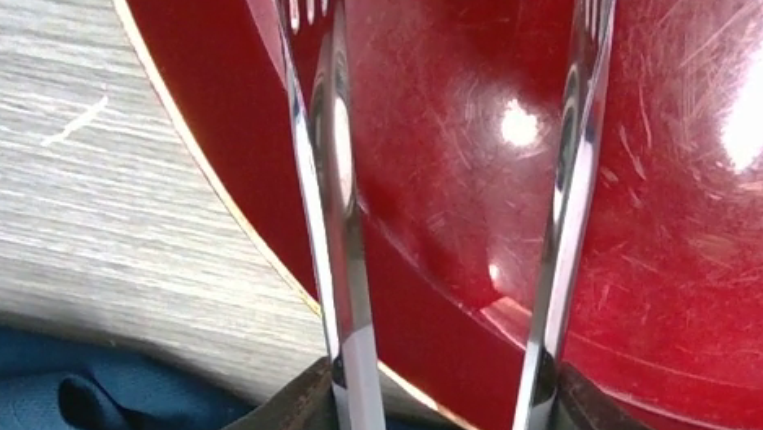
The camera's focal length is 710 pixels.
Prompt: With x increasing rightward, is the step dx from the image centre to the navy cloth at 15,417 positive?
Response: no

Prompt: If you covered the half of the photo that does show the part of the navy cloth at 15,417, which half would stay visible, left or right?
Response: right

